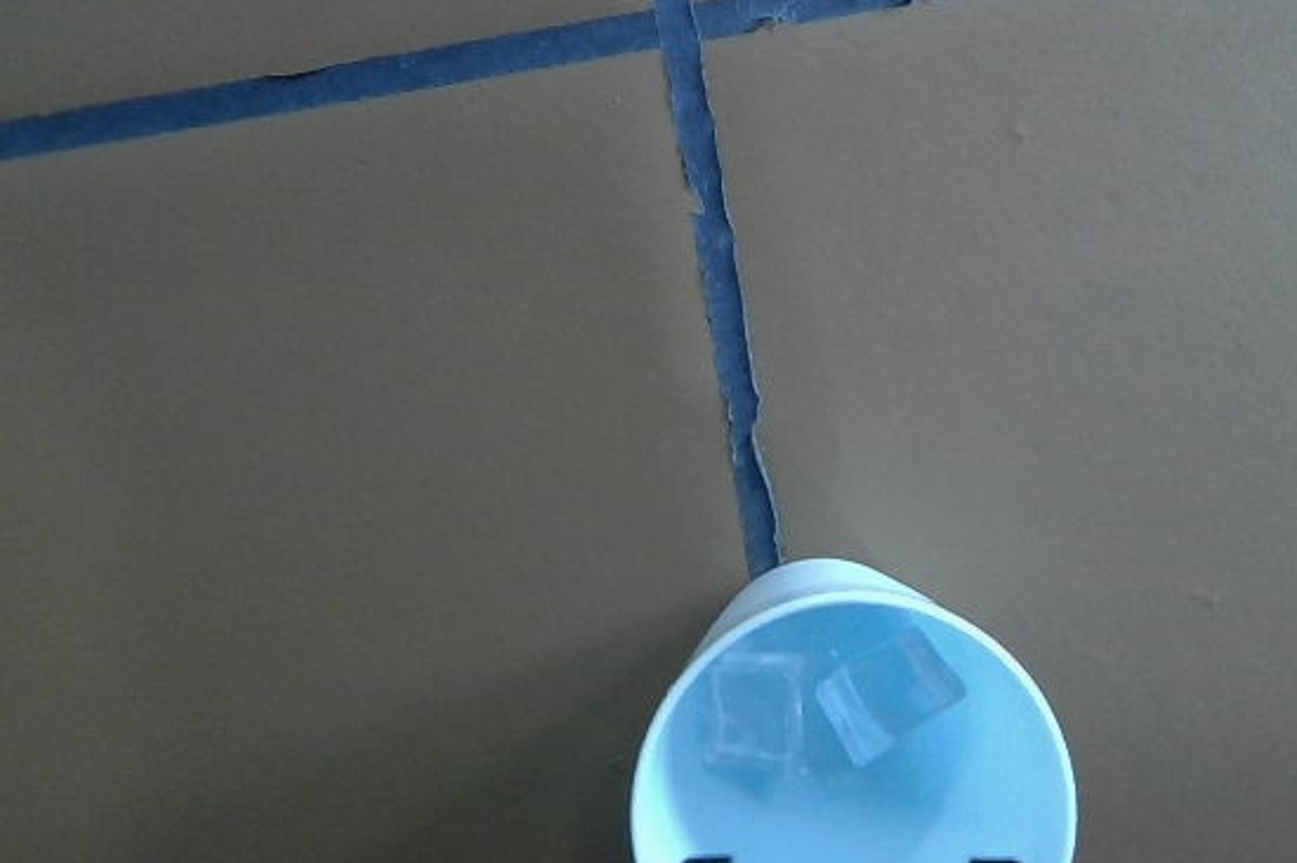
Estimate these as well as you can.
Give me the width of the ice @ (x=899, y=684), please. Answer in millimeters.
approximately 21 mm
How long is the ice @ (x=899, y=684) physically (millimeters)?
approximately 31 mm
